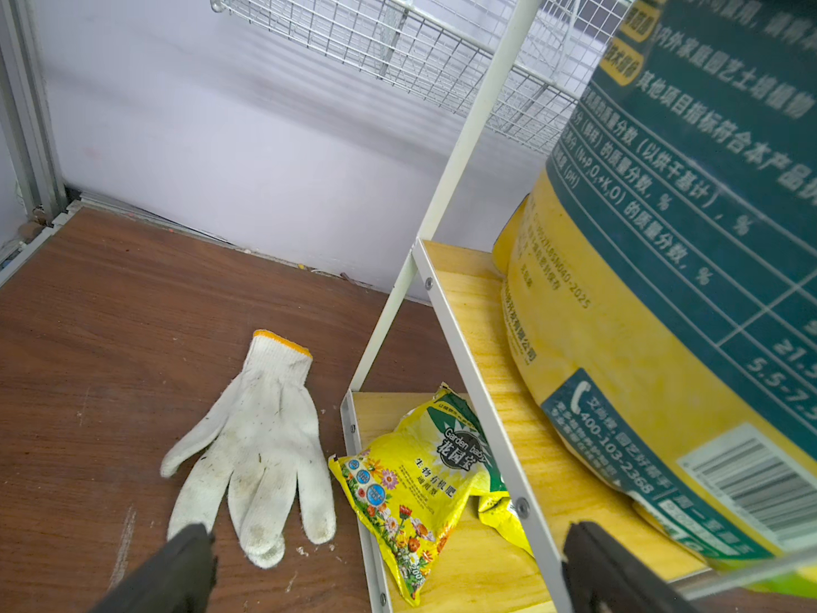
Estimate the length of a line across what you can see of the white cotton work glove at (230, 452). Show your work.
True size ≈ 12.3 cm
Edge pixels: (163, 460), (319, 442)
Size in the image = sqrt((319 - 163)^2 + (460 - 442)^2) = 157 px
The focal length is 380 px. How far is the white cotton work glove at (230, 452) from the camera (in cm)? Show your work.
Distance = focal length * true size / size in the image = 380 * 12.3 / 157 = 29.8 cm
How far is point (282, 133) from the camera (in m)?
0.435
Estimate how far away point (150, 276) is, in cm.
41.4
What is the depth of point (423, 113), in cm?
43.6
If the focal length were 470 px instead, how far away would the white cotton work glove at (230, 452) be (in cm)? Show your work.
Distance = focal length * true size / size in the image = 470 * 12.3 / 157 = 36.8 cm
